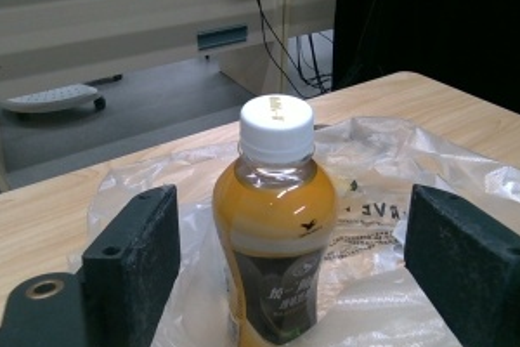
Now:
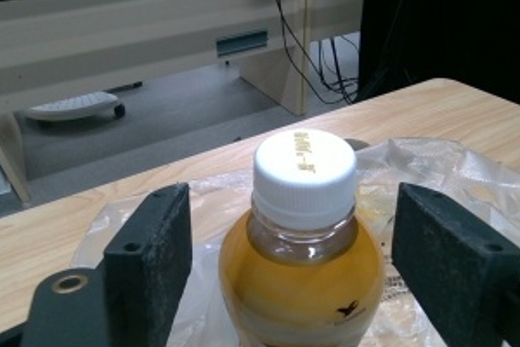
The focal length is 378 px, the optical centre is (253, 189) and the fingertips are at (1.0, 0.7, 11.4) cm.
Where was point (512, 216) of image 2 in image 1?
[454, 183]
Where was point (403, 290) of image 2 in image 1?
[364, 247]
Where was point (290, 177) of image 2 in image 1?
[266, 125]
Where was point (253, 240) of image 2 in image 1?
[239, 177]
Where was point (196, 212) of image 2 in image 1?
[187, 180]
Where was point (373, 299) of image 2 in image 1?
[328, 221]
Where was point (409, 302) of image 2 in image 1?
[369, 256]
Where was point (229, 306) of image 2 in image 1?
[220, 230]
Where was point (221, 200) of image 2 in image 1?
[208, 170]
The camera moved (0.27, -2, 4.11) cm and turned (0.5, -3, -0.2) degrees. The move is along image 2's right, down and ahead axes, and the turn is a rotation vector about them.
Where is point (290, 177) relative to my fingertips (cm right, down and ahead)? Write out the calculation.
Match in image 1: (266, 125)
Lens distortion: small
Corrected for the turn = (266, 125) rotated by (-0.5, 3, 0.2) degrees = (286, 128)
Disparity in y = 128 - 177 = -49 px
Pixels from centre = 128 - 189 = -61 px
Depth = (focal length * move down - pixels from centre * move ahead) / disparity = (378 * (-2) - (-61) * 4.11) / (-49) = (-756 - (-250.71)) / (-49) = -505.29 / (-49) = 10.3 cm
Right of the camera = (x - centre x) * depth / focal length = (290 - 253) * 10.3 / 378 = 1.0 cm
Down from the camera = (y - centre y) * depth / focal length = (177 - 189) * 10.3 / 378 = -0.3 cm
Offset = (right, down, depth) - fingertips = (1.0, -0.3, 10.3) - (1.0, 0.7, 11.4) = (0.0, -1.0, -1.1) cm
If I closed now, would that point be between the fingertips? maybe
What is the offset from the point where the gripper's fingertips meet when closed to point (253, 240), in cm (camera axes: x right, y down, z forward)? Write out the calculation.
Match in image 1: (239, 177)
Lens distortion: small
Corrected for the turn = (239, 177) rotated by (-0.5, 3, 0.2) degrees = (259, 180)
Disparity in y = 180 - 240 = -60 px
Pixels from centre = 180 - 189 = -9 px
Depth = (focal length * move down - pixels from centre * move ahead) / disparity = (378 * (-2) - (-9) * 4.11) / (-60) = (-756 - (-36.99)) / (-60) = -719.01 / (-60) = 12.0 cm
Right of the camera = (x - centre x) * depth / focal length = (253 - 253) * 12.0 / 378 = 0.0 cm
Down from the camera = (y - centre y) * depth / focal length = (240 - 189) * 12.0 / 378 = 1.6 cm
Offset = (right, down, depth) - fingertips = (0.0, 1.6, 12.0) - (1.0, 0.7, 11.4) = (-1.0, 0.9, 0.6) cm
If I closed now, would that point be between the fingertips? maybe
